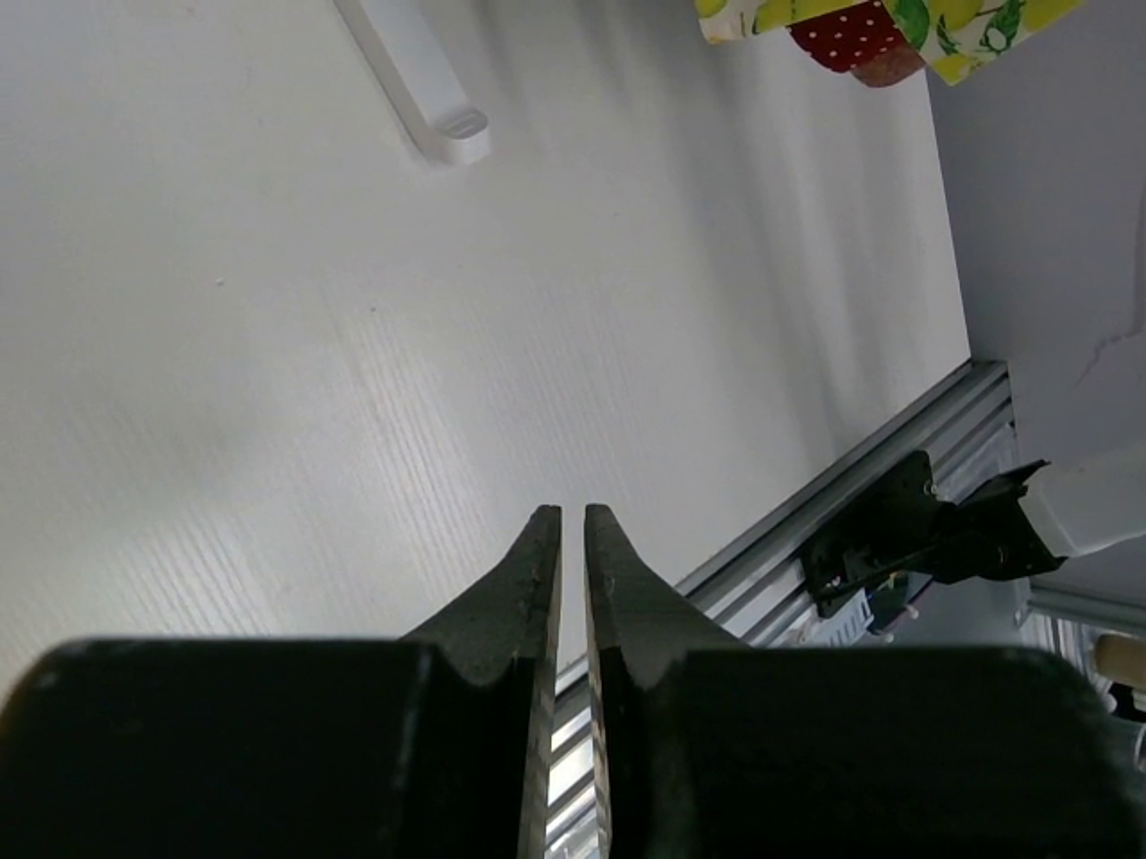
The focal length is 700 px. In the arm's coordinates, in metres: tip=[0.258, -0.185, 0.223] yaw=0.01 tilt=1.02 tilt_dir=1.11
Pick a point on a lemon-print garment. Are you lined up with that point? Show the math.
Lemon-print garment: pixel (957, 34)
Spot straight below the gripper: (304, 461)
Offset right in the image ≈ 0.160 m
Offset up in the image ≈ 0.147 m
Image right, in the arm's axes = (cos(yaw), sin(yaw)) = (cos(0.01), sin(0.01)) = (1.000, 0.010)
Image up, in the arm's axes = (-sin(yaw), cos(yaw)) = (-0.010, 1.000)
Move = offset right × image right + offset up × image up = 0.160 × (1.000, 0.010) + 0.147 × (-0.010, 1.000) = (0.159, 0.149) m
Target = tip + move = (0.258, -0.185) + (0.159, 0.149) = (0.417, -0.036) m
Length of the move = √(0.159² + 0.149²) = 0.218 m
Lined up (within 0.02 m)? 0.218 ≥ 0.02, so no
